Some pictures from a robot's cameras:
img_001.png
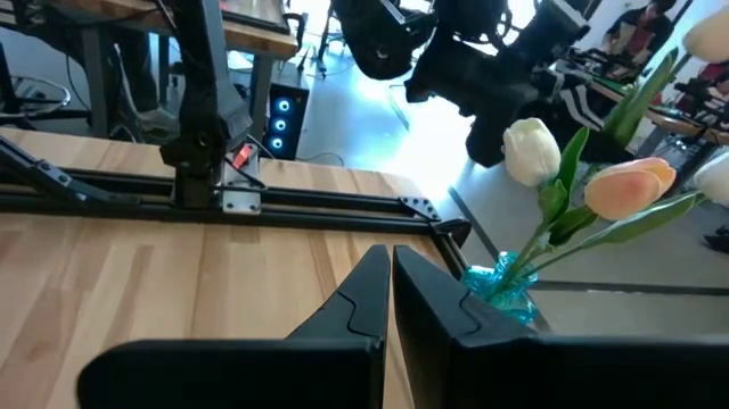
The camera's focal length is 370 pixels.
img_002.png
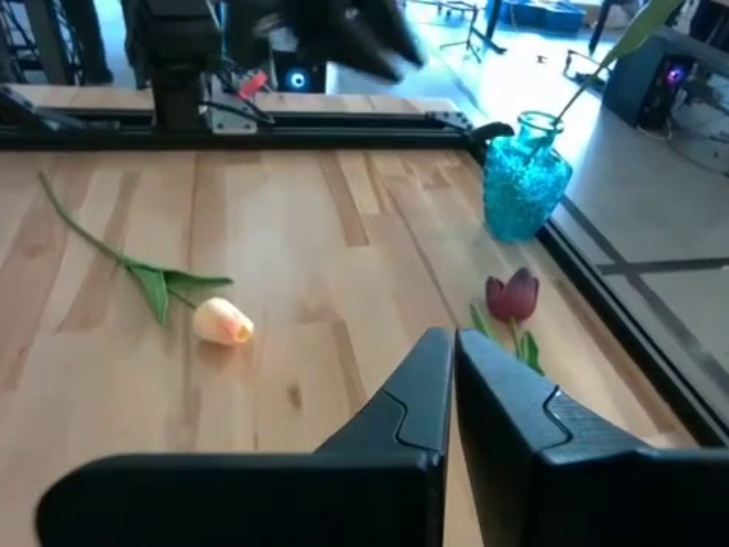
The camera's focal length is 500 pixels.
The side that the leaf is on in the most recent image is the left.
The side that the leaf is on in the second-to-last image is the right.
